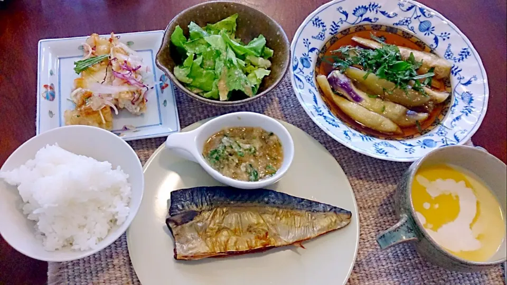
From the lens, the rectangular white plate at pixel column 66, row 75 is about 58.3 centimeters away.
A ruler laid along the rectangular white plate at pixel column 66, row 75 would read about 14.9 centimeters.
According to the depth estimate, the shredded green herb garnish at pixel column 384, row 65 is 59.7 centimeters from the camera.
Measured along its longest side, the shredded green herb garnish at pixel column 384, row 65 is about 11.4 centimeters.
